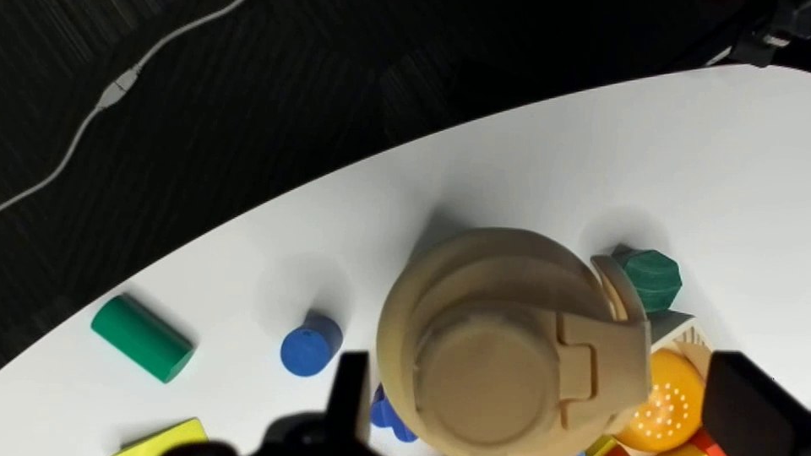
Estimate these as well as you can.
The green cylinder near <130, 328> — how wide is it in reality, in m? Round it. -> Probably around 0.03 m.
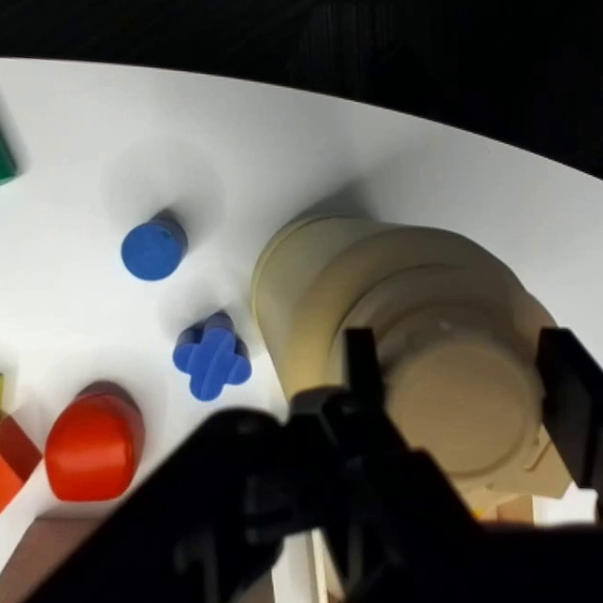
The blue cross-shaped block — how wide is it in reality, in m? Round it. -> Probably around 0.03 m.
